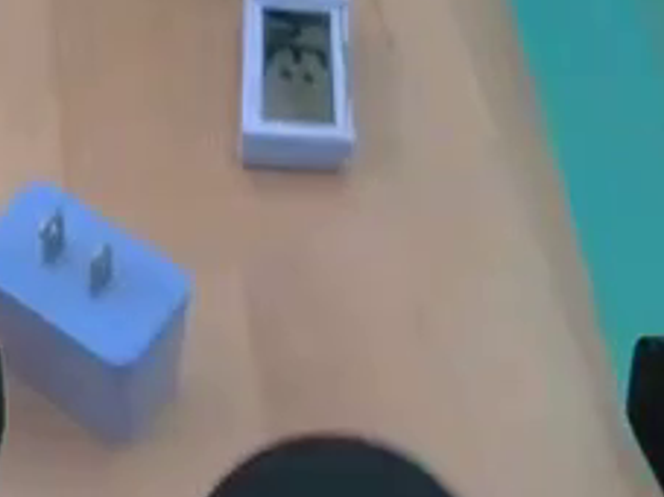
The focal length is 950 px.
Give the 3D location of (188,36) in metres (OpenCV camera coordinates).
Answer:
(-0.049, -0.071, 0.315)

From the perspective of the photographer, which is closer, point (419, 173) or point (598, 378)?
point (598, 378)

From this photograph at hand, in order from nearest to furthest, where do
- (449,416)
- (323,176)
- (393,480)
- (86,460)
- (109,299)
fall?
(393,480), (109,299), (86,460), (449,416), (323,176)

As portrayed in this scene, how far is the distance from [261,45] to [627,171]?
11.6 centimetres

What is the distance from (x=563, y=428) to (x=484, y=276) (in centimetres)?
4.9

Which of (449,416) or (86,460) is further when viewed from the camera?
(449,416)

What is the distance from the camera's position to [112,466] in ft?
0.79

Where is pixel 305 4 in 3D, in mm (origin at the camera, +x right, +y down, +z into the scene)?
(-9, -80, 312)

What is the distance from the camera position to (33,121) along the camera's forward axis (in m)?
0.29

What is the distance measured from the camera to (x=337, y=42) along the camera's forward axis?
0.31 meters

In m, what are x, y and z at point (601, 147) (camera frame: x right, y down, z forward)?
(0.077, -0.029, 0.282)

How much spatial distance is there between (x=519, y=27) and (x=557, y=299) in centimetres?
10.7

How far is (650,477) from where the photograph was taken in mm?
267

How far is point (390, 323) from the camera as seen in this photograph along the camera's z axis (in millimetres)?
275

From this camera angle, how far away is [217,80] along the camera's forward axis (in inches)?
12.13

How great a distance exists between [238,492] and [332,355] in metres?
0.13

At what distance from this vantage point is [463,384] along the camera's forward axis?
0.886 ft

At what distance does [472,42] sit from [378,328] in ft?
0.39

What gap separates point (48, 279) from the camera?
7.99 inches

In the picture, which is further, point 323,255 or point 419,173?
point 419,173

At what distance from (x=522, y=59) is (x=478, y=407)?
0.13 m

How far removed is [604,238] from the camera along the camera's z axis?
0.28m

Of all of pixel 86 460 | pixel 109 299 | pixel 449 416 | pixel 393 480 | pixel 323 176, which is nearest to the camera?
pixel 393 480
